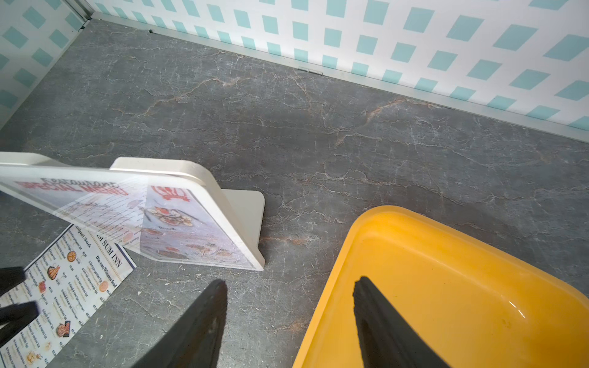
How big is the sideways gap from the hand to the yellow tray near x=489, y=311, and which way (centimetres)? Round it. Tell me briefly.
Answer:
For the yellow tray near x=489, y=311: 24 cm right.
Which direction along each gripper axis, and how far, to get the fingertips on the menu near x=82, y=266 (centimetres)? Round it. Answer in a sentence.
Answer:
Move 32 cm left, 17 cm down and 16 cm forward.
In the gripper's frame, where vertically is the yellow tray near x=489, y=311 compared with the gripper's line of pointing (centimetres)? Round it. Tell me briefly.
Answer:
Estimate: 16 cm down.
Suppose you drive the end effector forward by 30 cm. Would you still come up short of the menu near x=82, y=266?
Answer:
no
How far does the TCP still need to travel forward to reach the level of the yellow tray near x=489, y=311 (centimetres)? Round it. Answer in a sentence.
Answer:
It's 10 cm.
